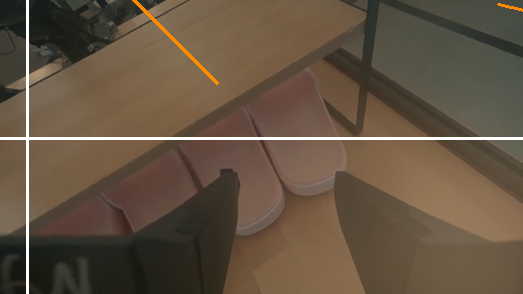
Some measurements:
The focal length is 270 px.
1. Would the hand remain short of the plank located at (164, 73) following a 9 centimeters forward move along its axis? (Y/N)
Y
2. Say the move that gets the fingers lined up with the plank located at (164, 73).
10.1 centimeters left, then 3.3 centimeters up
